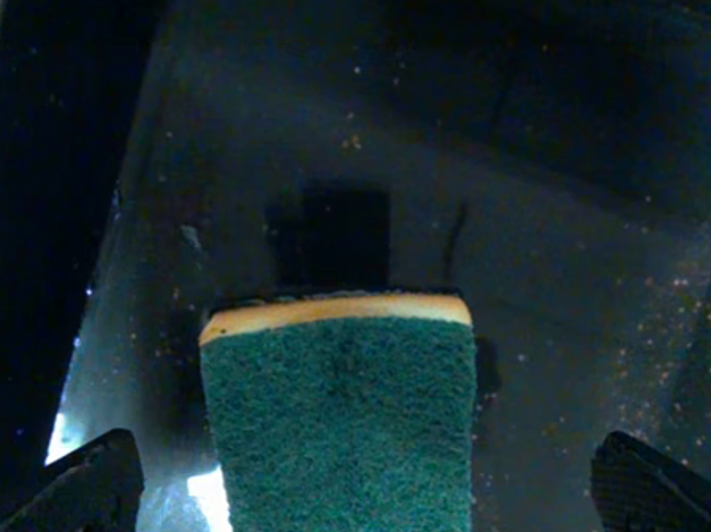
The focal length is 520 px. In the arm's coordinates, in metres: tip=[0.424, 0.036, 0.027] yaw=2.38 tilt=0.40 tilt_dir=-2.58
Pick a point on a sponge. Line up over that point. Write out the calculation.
Sponge: at (339, 420)
Where the gripper would land: (361, 458)
Offset right in the image ~ -0.004 m
Offset up in the image ~ 0.007 m
Image right, in the arm's axes = (cos(yaw), sin(yaw)) = (cos(2.38), sin(2.38)) = (-0.724, 0.690)
Image up, in the arm's axes = (-sin(yaw), cos(yaw)) = (-0.690, -0.724)
Move = offset right * image right + offset up * image up = -0.004 * (-0.724, 0.690) + 0.007 * (-0.690, -0.724) = (-0.002, -0.008) m
Target = tip + move = (0.424, 0.036) + (-0.002, -0.008) = (0.422, 0.028) m
Distance to move = sqrt((-0.002)**2 + (-0.008)**2) = 0.008 m
Lined up already (within 0.02 m)? 0.008 < 0.02, so yes
